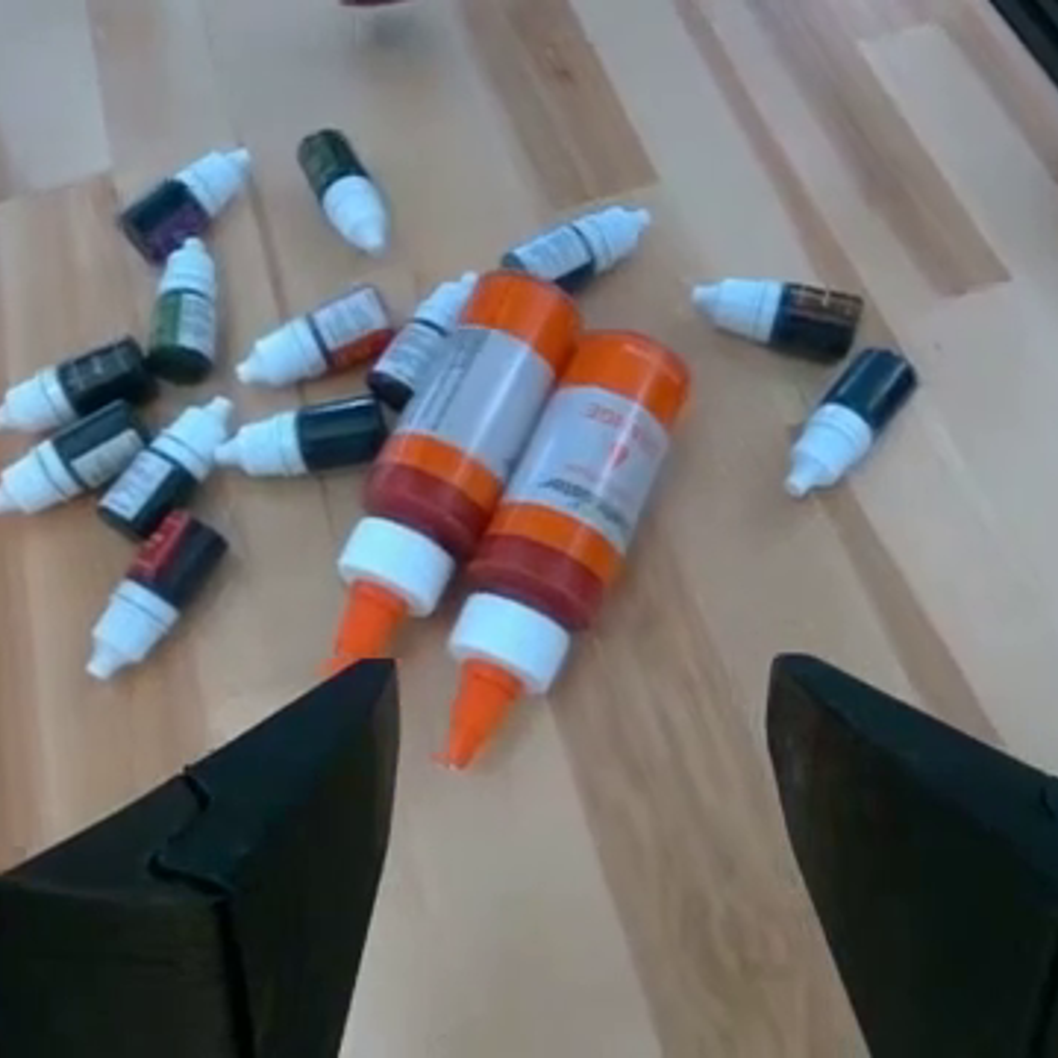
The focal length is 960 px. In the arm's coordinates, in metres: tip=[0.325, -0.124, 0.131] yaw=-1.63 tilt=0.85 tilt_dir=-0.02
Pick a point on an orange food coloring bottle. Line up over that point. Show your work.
Orange food coloring bottle: at (551, 553)
Where the gripper would land: (575, 887)
Offset right in the image ~ -0.004 m
Offset up in the image ~ 0.071 m
Image right, in the arm's axes = (cos(yaw), sin(yaw)) = (cos(-1.63), sin(-1.63)) = (-0.059, -0.998)
Image up, in the arm's axes = (-sin(yaw), cos(yaw)) = (0.998, -0.059)
Move = offset right * image right + offset up * image up = -0.004 * (-0.059, -0.998) + 0.071 * (0.998, -0.059) = (0.071, 0.000) m
Goal = tip + move = (0.325, -0.124) + (0.071, 0.000) = (0.396, -0.124) m
Length of the move = sqrt(0.071**2 + 0.000**2) = 0.071 m
Lined up to begin with (within 0.02 m)? 0.071 >= 0.02, so no
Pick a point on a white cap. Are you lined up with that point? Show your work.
White cap: at (506, 636)
Where the gripper would land: (575, 887)
Offset right in the image ~ -0.015 m
Offset up in the image ~ 0.052 m
Image right, in the arm's axes = (cos(yaw), sin(yaw)) = (cos(-1.63), sin(-1.63)) = (-0.059, -0.998)
Image up, in the arm's axes = (-sin(yaw), cos(yaw)) = (0.998, -0.059)
Move = offset right * image right + offset up * image up = -0.015 * (-0.059, -0.998) + 0.052 * (0.998, -0.059) = (0.053, 0.012) m
Goal = tip + move = (0.325, -0.124) + (0.053, 0.012) = (0.378, -0.112) m
Length of the move = sqrt(0.053**2 + 0.012**2) = 0.054 m
Lined up (within 0.02 m)? 0.054 >= 0.02, so no
